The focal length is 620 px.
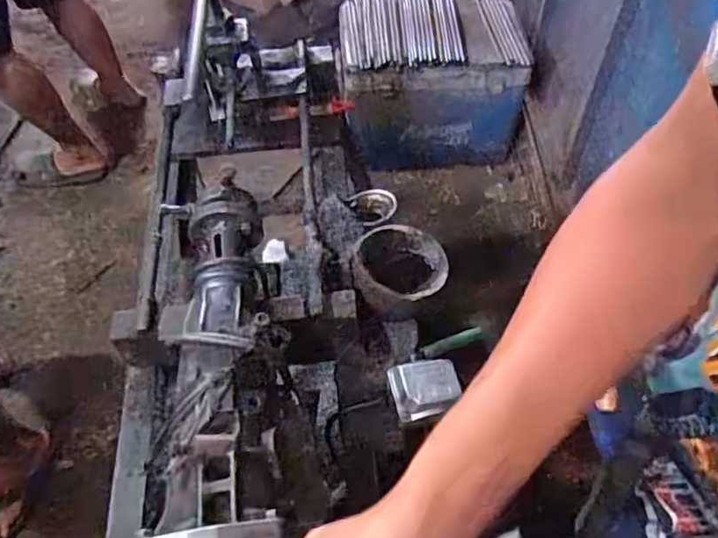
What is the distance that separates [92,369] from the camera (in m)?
1.608

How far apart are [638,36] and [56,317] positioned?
1578mm

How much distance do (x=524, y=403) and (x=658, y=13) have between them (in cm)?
112.1

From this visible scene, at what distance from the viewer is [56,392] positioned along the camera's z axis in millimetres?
1565

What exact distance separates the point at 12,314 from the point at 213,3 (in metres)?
1.149

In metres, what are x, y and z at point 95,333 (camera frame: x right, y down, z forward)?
(-0.684, 0.167, 1.668)

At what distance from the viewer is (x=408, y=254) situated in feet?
2.819

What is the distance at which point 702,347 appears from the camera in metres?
0.311

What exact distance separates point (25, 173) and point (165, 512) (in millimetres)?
1745

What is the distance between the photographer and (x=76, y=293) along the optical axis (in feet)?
5.829

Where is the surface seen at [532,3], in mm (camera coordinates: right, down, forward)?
(468, -717, 1617)

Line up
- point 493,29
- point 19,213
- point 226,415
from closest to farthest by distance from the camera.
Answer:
point 226,415
point 493,29
point 19,213

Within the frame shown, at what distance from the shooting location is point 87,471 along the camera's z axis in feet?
4.919

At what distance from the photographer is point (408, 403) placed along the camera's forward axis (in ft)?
2.439

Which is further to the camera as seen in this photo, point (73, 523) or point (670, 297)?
point (73, 523)

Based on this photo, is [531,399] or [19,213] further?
[19,213]

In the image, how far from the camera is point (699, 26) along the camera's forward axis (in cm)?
114.6

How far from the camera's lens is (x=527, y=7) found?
1.618 meters

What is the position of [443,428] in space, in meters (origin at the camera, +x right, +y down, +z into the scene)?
(0.048, 0.090, 0.346)

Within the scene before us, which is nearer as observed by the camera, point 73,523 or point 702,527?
point 702,527

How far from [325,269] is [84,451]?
3.334 feet

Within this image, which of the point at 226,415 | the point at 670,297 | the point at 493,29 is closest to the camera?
the point at 670,297

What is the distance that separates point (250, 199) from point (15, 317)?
115.2 centimetres
